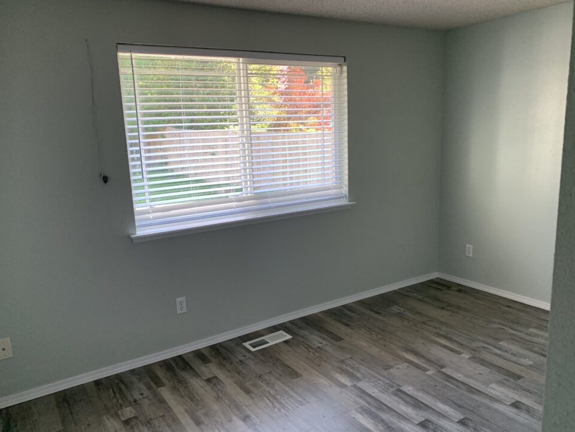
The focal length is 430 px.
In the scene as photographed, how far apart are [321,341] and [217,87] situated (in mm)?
1917

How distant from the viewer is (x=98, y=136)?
2540 millimetres

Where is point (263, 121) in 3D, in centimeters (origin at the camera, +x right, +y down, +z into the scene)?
(-17, -70, 318)

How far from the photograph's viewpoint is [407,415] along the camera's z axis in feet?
7.37

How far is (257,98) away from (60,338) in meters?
2.03

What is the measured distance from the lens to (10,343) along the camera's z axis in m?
2.42

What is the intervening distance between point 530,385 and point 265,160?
2.20 m

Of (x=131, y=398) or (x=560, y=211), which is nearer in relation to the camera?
(x=560, y=211)

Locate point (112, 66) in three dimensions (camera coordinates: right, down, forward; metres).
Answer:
(-1.03, -0.88, 2.53)

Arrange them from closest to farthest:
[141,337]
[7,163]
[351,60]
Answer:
[7,163], [141,337], [351,60]

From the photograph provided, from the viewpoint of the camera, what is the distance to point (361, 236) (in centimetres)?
377

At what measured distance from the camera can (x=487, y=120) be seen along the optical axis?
147 inches

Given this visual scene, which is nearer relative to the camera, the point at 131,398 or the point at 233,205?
the point at 131,398

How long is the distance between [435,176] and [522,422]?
2.45 metres

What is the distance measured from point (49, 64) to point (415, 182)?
303 centimetres

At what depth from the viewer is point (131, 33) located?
256cm

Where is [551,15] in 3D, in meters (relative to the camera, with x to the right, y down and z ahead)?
(1.92, -1.45, 3.18)

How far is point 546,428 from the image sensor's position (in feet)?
2.55

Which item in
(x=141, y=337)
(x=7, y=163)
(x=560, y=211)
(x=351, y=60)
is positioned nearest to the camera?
(x=560, y=211)

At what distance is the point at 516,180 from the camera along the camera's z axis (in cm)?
359

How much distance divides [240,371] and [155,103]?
178 cm

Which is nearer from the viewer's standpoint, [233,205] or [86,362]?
[86,362]

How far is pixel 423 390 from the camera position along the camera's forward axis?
246 cm
